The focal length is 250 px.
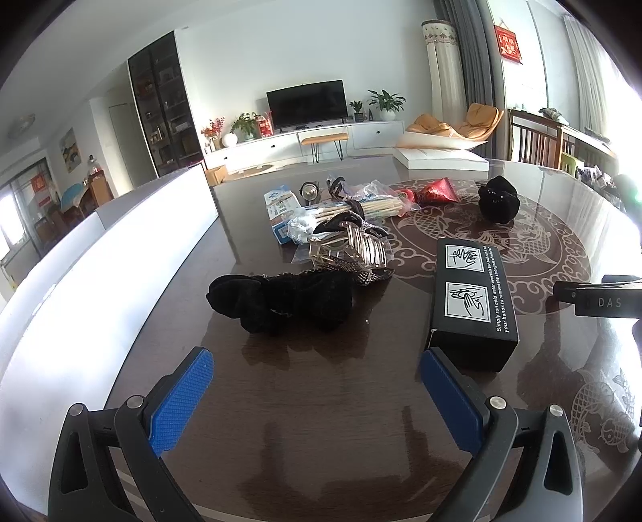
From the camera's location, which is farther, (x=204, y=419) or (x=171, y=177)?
(x=171, y=177)

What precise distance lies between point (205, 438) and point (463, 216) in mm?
361

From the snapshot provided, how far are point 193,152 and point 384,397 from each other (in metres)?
3.35

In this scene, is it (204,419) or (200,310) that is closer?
(204,419)

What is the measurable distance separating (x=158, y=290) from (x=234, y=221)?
0.17m

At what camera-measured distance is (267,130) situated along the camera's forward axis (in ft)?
8.00

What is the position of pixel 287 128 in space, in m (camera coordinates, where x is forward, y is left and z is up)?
(2.495, 0.327, 1.751)

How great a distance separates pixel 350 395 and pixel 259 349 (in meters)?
0.08

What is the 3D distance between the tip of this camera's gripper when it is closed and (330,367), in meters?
0.04

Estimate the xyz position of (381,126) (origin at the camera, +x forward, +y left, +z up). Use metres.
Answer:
(2.298, -0.727, 1.679)

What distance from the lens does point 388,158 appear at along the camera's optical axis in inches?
21.23

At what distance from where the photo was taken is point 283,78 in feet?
7.04

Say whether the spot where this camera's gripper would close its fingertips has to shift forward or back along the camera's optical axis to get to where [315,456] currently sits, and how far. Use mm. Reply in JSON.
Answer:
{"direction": "back", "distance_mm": 19}

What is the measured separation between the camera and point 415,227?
27.1 centimetres

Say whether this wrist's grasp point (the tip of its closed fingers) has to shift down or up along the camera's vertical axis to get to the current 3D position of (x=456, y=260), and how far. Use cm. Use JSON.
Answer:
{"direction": "up", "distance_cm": 4.8}

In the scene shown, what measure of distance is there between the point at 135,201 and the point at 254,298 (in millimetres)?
325

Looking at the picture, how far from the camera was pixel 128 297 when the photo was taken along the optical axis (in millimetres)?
189

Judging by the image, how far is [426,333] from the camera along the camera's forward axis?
0.16 meters

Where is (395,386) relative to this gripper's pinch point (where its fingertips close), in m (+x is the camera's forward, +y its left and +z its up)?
(0.006, -0.049, -0.032)

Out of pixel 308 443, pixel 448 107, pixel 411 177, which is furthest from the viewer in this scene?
pixel 448 107

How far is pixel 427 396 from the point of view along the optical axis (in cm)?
12.7

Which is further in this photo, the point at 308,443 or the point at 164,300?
the point at 164,300

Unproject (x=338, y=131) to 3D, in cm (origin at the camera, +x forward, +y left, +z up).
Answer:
(237.1, -25.1, 160.9)

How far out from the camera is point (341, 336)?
0.17 meters

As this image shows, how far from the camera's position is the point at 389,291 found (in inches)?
7.91

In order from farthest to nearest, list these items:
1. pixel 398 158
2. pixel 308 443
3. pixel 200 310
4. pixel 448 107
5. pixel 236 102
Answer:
1. pixel 236 102
2. pixel 448 107
3. pixel 398 158
4. pixel 200 310
5. pixel 308 443

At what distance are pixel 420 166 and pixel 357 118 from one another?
2.54 metres
